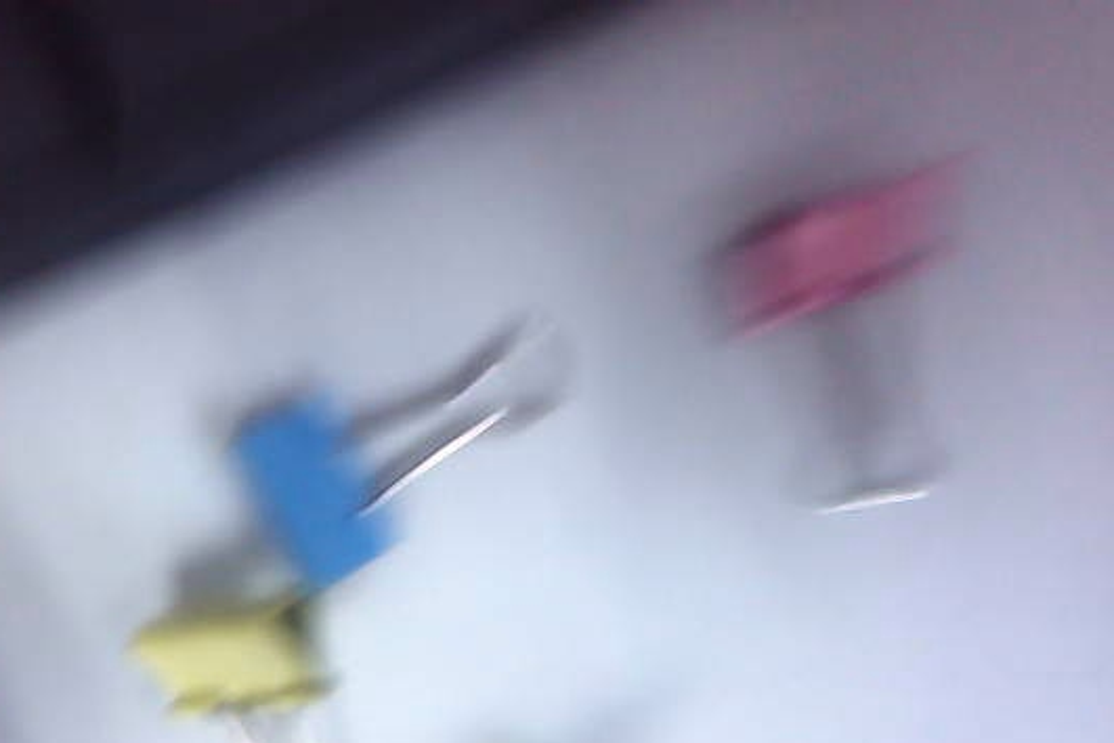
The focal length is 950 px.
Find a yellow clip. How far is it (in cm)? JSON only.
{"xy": [244, 655], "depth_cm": 12.4}
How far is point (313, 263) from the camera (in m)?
0.13
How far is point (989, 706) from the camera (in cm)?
15.6
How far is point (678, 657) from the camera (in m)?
0.15
